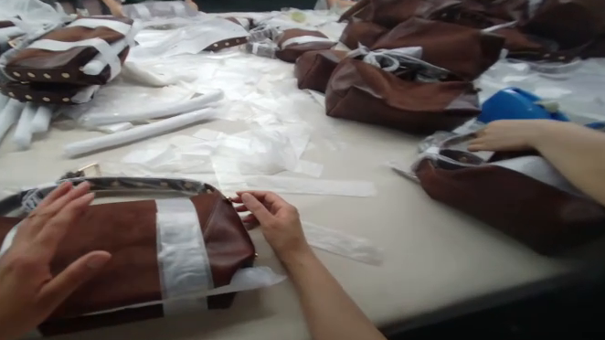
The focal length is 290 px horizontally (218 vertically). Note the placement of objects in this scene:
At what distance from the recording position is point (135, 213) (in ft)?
1.057

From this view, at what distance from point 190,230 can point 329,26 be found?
1.481 metres

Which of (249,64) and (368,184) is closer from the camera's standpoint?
(368,184)

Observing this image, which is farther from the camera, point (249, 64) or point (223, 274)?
point (249, 64)

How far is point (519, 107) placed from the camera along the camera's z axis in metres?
0.884

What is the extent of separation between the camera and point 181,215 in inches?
13.48

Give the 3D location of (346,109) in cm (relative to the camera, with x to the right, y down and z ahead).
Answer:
(9.1, -18.5, 74.1)

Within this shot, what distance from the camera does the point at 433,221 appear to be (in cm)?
54.4

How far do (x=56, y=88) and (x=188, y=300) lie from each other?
586mm

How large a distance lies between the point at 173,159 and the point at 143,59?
67.0 cm

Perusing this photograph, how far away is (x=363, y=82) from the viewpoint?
0.733m

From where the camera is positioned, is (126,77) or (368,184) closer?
(368,184)

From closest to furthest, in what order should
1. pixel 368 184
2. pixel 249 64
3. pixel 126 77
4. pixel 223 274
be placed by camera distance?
pixel 223 274 < pixel 368 184 < pixel 126 77 < pixel 249 64

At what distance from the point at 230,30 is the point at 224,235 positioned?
1000 millimetres

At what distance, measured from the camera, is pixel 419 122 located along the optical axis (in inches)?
28.93

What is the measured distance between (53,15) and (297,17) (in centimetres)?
121.7

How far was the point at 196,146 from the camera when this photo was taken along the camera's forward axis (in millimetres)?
542

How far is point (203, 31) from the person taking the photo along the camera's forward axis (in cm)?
98.2

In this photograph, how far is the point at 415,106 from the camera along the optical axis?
2.354 ft

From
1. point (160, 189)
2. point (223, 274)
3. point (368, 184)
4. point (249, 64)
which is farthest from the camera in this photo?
point (249, 64)

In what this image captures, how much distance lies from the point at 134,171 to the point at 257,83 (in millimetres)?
543

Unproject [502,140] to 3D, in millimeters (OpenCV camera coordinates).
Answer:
(292, -63, 600)

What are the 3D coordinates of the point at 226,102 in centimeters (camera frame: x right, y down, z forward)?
(-18.3, -22.5, 71.8)
